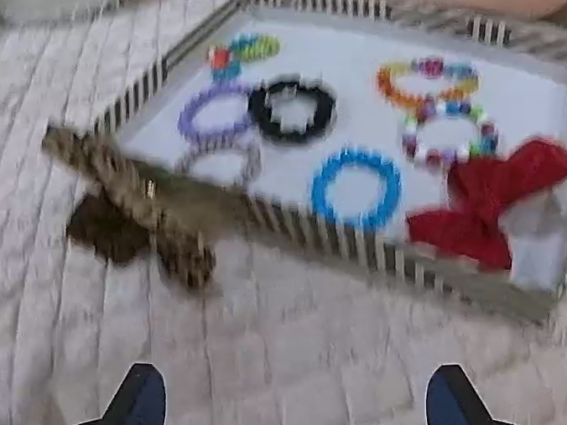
Sweeping your eyes across the image from right to left, which do you reach first, the black scrunchie seen at (267, 96) or the red bow seen at (486, 188)?
the red bow
Which way do you tap the red bow seen at (486, 188), right or left in this view, to close the gap between it and the black scrunchie seen at (267, 96)?
left
